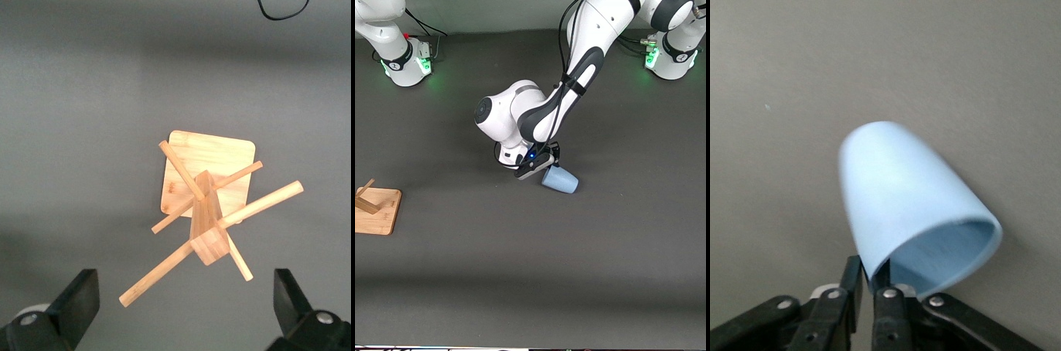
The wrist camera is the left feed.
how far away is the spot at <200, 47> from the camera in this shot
55.3 cm.
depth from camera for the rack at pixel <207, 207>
30.5 cm.
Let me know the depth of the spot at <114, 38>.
56.2 cm.
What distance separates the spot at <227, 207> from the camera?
59.0 cm.
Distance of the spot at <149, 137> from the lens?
58.1 cm.
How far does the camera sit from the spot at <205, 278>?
61.0 cm.
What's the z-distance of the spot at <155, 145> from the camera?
58.2 cm.
